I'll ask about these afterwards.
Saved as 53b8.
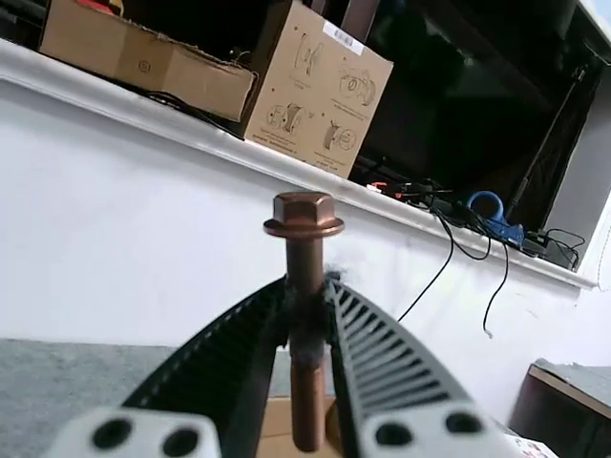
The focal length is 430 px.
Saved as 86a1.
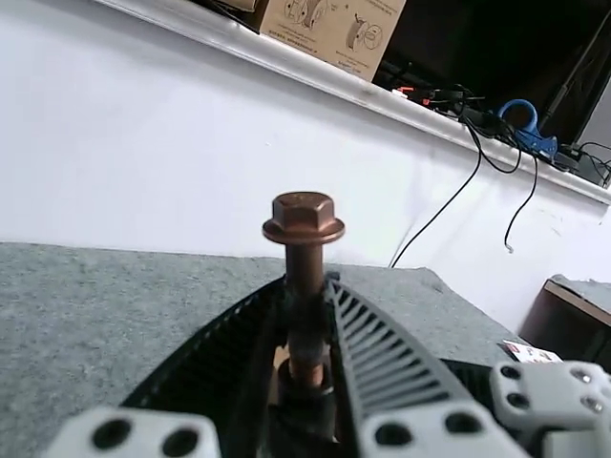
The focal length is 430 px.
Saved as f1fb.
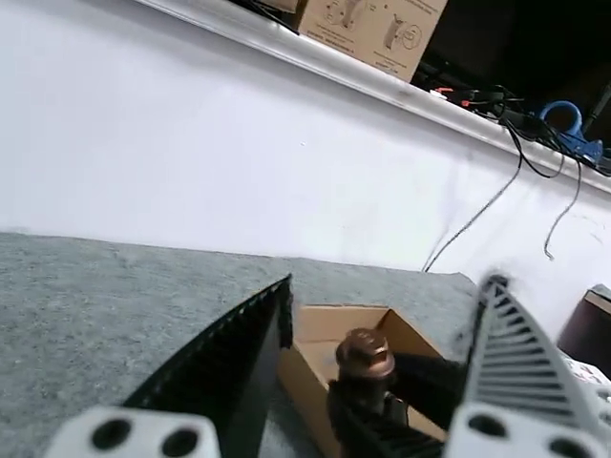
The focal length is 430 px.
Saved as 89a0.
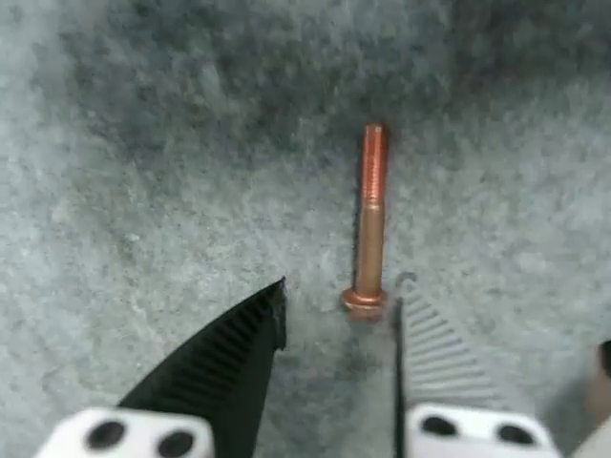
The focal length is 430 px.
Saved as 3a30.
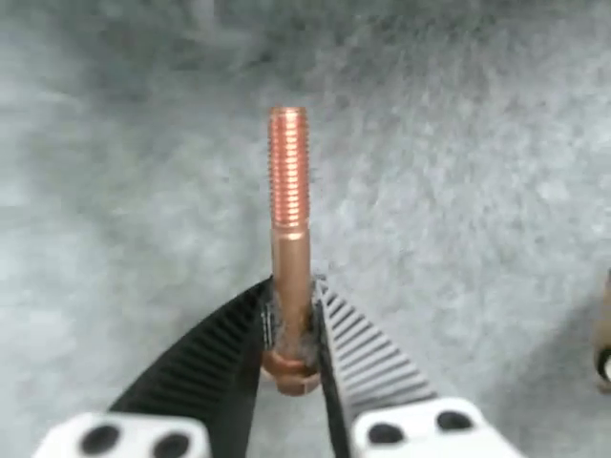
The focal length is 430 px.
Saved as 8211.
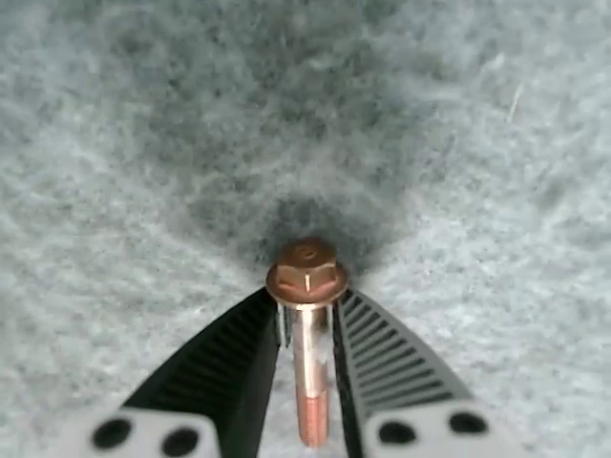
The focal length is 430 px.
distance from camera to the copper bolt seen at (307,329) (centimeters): 11.5
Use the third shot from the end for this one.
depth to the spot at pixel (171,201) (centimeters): 18.9
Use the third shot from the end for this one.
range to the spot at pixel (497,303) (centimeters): 16.7
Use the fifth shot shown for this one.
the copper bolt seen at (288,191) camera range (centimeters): 11.1
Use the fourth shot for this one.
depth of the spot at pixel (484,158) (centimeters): 15.4
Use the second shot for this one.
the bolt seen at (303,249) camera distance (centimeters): 12.1
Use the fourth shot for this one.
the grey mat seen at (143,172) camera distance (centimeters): 18.7
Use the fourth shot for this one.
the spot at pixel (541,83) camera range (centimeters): 14.3
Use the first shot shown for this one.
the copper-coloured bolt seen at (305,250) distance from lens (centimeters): 11.2
